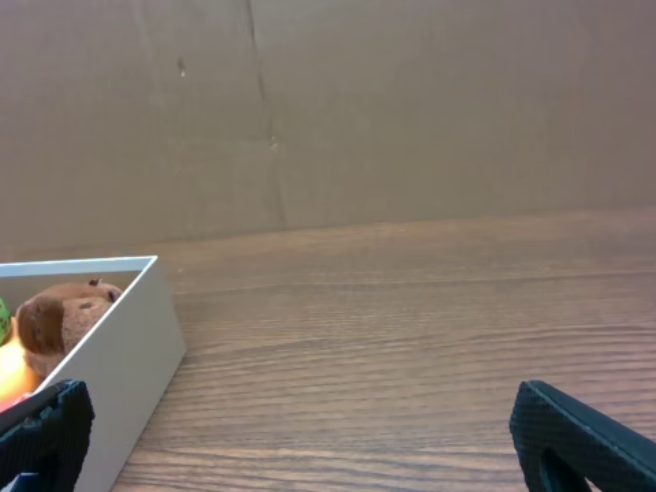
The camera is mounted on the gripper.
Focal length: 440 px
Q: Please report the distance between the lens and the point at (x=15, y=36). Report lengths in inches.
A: 21.1in
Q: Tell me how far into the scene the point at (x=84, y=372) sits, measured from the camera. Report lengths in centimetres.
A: 26.5cm
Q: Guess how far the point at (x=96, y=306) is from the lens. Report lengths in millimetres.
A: 312mm
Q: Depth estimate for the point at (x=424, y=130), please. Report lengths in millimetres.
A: 578mm
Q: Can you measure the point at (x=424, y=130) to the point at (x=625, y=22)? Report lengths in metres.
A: 0.241m
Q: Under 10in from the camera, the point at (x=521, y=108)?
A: no
